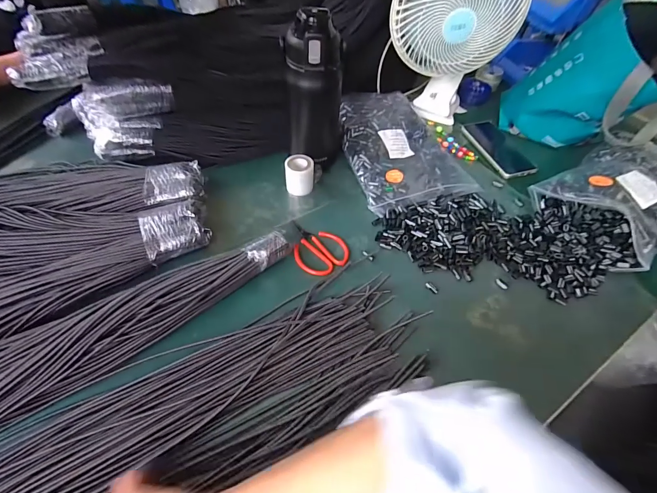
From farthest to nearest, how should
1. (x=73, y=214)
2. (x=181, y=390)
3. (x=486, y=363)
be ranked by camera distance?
(x=73, y=214), (x=486, y=363), (x=181, y=390)

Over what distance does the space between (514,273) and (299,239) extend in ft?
1.062

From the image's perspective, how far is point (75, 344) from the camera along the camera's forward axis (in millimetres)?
352

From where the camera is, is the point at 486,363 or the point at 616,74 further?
the point at 616,74

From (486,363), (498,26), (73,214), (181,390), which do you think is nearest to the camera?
(181,390)

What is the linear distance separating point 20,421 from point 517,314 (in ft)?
1.935

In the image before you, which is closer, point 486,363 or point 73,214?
point 486,363

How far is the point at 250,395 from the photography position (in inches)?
13.74

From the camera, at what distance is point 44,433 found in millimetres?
323

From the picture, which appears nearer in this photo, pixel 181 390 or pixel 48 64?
pixel 181 390

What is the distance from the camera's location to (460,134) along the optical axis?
70.1 cm

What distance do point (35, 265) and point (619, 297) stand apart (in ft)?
2.616

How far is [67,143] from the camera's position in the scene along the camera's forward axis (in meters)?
0.637

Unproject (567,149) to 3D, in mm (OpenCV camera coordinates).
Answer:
(525, -214, 728)

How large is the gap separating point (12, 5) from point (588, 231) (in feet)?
4.057

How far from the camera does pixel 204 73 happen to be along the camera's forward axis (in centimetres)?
55.6

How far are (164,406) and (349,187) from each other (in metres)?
0.421

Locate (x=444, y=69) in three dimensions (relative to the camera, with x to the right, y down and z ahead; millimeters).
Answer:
(212, -324, 604)

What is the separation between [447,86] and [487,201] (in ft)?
1.011

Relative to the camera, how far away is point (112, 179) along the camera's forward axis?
0.506 metres

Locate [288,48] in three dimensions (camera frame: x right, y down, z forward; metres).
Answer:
(-0.058, -0.283, 0.469)

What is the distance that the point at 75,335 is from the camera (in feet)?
1.172

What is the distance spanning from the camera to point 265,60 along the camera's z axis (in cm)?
57.7
